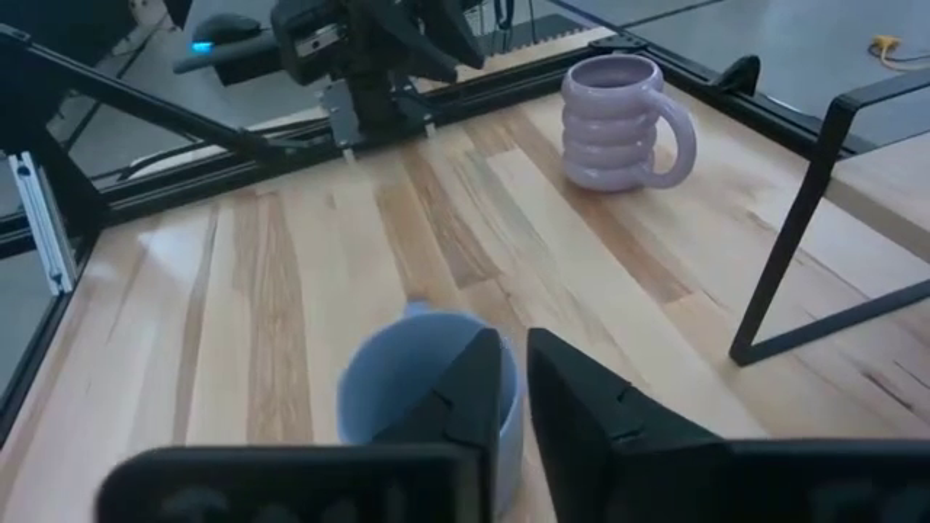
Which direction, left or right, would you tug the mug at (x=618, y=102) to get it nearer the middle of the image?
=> left
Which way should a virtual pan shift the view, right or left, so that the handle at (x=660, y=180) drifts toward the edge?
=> left
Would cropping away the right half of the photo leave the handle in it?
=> no
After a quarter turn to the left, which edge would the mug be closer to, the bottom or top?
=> top
